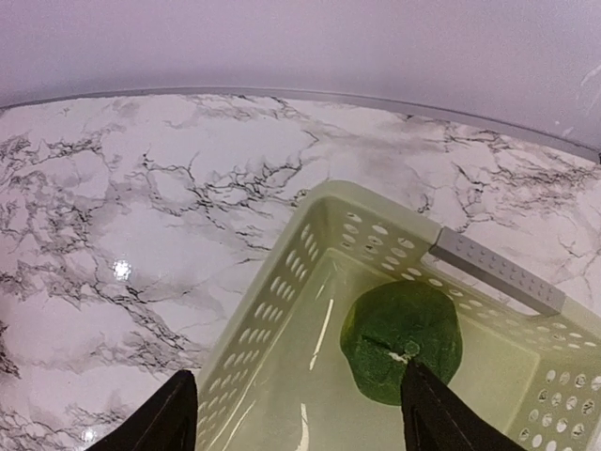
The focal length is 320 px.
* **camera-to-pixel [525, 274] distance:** 5.0 inches
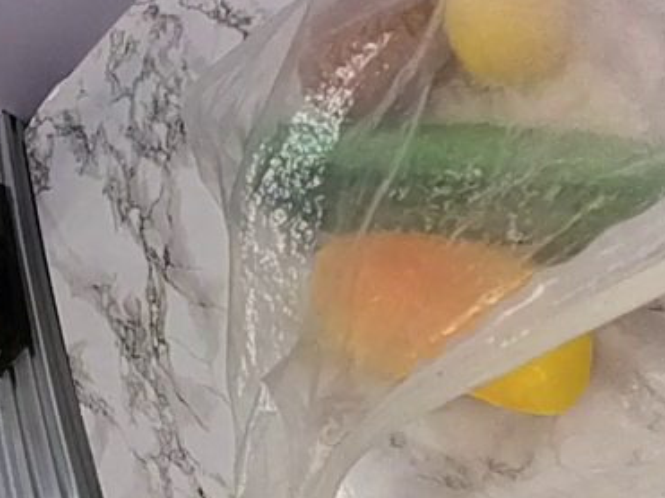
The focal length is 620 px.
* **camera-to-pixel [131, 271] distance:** 14.9 inches
